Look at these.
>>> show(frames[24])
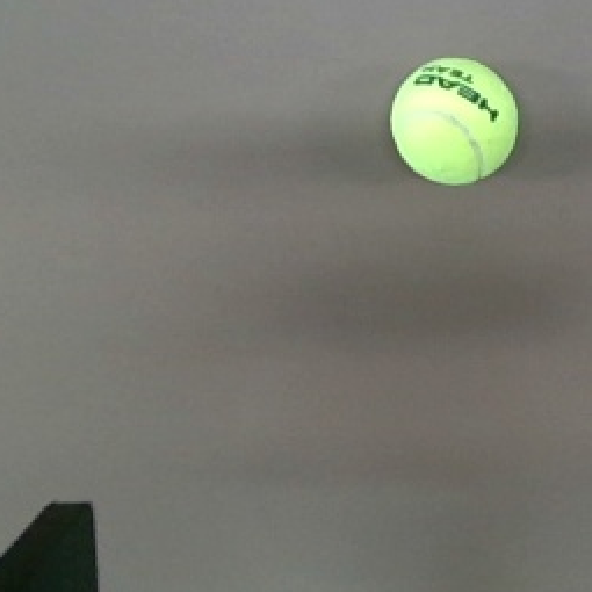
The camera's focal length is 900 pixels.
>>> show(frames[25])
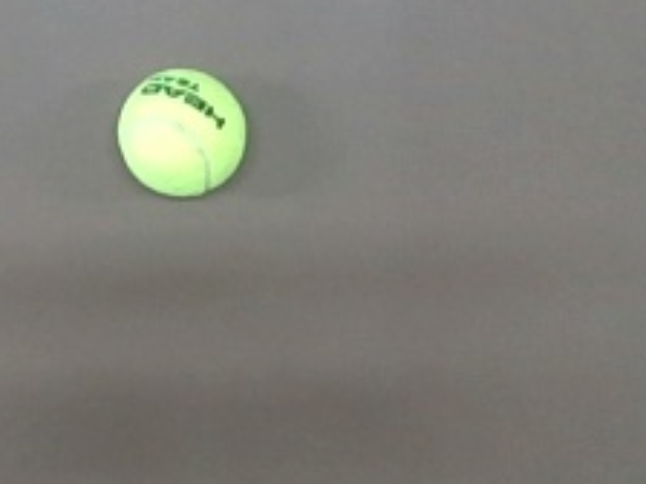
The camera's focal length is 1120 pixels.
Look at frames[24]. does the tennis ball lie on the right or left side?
right
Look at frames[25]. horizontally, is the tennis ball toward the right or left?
left
